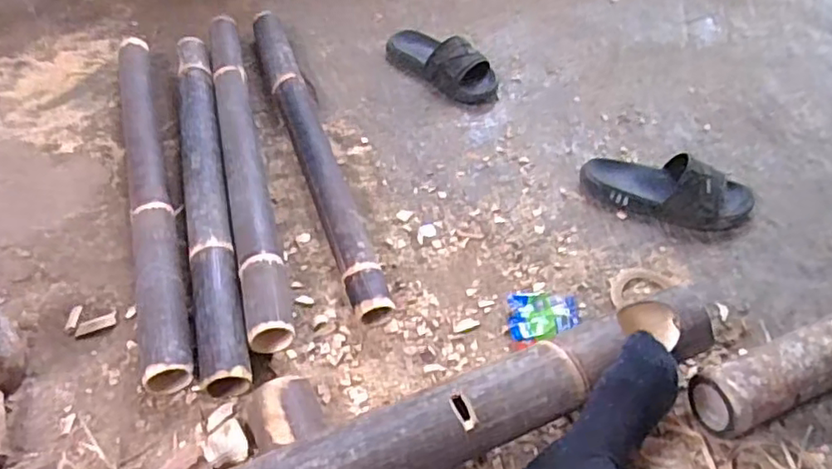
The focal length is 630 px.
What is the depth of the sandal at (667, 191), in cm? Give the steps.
Edges: (584, 163), (752, 210)
Physical span ≈ 27.1 cm
Span in pixels = √((752 − 584)² + (210 − 163)²) = 174 px
Distance = focal length × physical span ÷ span in pixels = 630 × 27.1 ÷ 174 = 98.1 cm
